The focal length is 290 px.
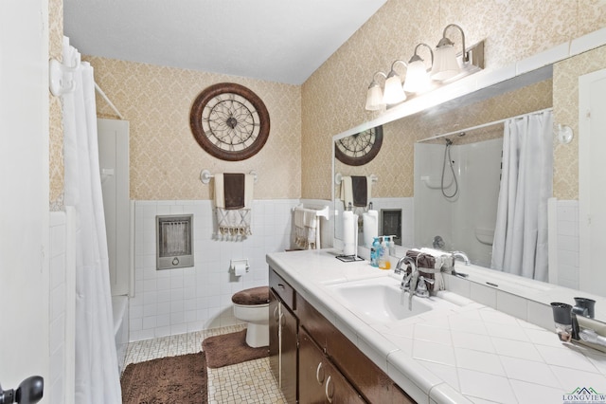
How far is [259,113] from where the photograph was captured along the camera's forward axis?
2.92m

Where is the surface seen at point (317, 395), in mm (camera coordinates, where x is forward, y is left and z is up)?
(1270, -64, -842)

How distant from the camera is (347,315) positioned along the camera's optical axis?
3.42 ft

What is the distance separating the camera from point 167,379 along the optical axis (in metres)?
1.99

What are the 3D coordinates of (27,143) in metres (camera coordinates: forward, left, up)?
(0.66, 0.62, 0.13)

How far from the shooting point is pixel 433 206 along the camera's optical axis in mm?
1480

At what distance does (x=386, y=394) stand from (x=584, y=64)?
1.16 meters

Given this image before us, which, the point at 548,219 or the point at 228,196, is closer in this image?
the point at 548,219

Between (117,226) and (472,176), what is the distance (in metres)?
2.63

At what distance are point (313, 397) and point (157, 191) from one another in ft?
6.94

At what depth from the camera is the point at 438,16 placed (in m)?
1.45

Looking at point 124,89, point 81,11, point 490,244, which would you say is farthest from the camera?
point 124,89

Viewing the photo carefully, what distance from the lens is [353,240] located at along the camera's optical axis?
198 cm

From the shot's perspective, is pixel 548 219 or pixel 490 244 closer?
pixel 548 219

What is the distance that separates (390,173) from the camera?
1.78 meters

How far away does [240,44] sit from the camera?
88.6 inches

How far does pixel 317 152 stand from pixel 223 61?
3.71 ft

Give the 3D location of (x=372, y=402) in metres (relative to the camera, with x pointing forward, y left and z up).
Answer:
(0.89, -0.21, -0.61)

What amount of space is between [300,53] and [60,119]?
1.87 meters

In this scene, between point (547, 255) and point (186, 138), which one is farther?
point (186, 138)

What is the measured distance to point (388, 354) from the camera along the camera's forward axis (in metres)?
0.80

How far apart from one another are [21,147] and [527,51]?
155 centimetres

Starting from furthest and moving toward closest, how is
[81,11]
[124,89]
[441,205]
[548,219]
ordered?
[124,89]
[81,11]
[441,205]
[548,219]
